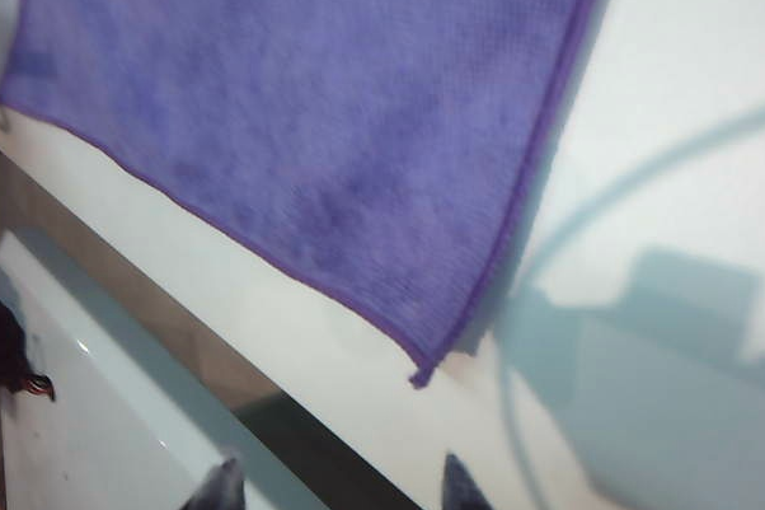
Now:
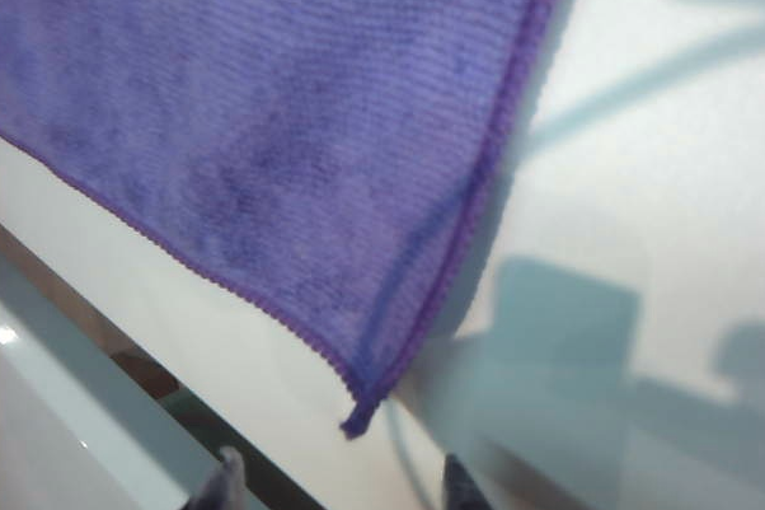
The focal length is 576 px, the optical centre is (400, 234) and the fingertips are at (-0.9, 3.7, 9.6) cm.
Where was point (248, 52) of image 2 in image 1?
[350, 108]
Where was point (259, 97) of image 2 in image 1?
[356, 140]
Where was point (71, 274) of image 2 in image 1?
[174, 285]
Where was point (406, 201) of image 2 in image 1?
[461, 214]
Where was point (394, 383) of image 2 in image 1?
[451, 346]
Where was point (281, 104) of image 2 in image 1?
[372, 145]
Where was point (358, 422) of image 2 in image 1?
[423, 377]
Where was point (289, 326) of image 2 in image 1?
[363, 315]
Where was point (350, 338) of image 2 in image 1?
[413, 322]
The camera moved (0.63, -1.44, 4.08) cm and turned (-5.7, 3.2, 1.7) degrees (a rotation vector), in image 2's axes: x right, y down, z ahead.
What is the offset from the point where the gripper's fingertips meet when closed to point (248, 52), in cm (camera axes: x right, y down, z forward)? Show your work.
In image 1: (350, 108)
Lens distortion: small
With the camera's turn undone = (350, 108) rotated by (5.7, -3.2, -1.7) degrees = (311, 47)
Parallax in x = 311 − 248 = 63 px
Pixels from centre = 311 − 400 = -89 px
Depth = (focal length × move right − pixels from centre × move ahead) ÷ parallax = (576 × 0.63 − (-89) × 4.08) ÷ 63 = (362.88 − (-363.12)) ÷ 63 = 726 ÷ 63 = 11.5 cm
Right of the camera = (x − centre x) × depth ÷ focal length = (248 − 400) × 11.5 ÷ 576 = -3.0 cm
Down from the camera = (y − centre y) × depth ÷ focal length = (52 − 234) × 11.5 ÷ 576 = -3.6 cm
From the fingertips = (right, down, depth) − fingertips = (-3.0, -3.6, 11.5) − (-0.9, 3.7, 9.6) = (-2.1, -7.3, 1.9) cm
Between the fingers? no
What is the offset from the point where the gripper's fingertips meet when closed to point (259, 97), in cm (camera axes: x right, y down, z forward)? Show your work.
In image 1: (356, 140)
Lens distortion: small
With the camera's turn undone = (356, 140) rotated by (5.7, -3.2, -1.7) degrees = (318, 81)
Parallax in x = 318 − 259 = 59 px
Pixels from centre = 318 − 400 = -82 px
Depth = (focal length × move right − pixels from centre × move ahead) ÷ parallax = (576 × 0.63 − (-82) × 4.08) ÷ 59 = (362.88 − (-334.56)) ÷ 59 = 697.44 ÷ 59 = 11.8 cm
Right of the camera = (x − centre x) × depth ÷ focal length = (259 − 400) × 11.8 ÷ 576 = -2.9 cm
Down from the camera = (y − centre y) × depth ÷ focal length = (97 − 234) × 11.8 ÷ 576 = -2.8 cm
From the fingertips = (right, down, depth) − fingertips = (-2.9, -2.8, 11.8) − (-0.9, 3.7, 9.6) = (-2.0, -6.5, 2.2) cm
Between the fingers? no
